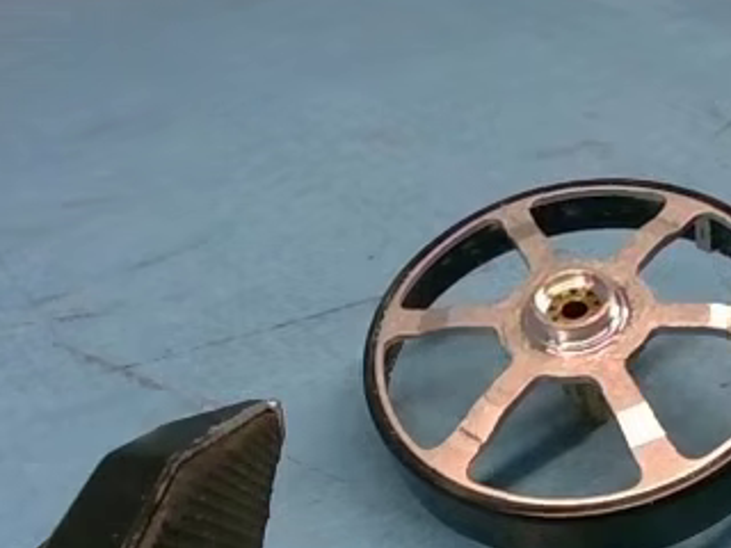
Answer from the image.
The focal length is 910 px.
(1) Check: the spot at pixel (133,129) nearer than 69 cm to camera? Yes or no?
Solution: yes
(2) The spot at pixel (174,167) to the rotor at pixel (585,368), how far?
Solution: 16.7 cm
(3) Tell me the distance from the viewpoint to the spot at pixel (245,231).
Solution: 25.1 cm
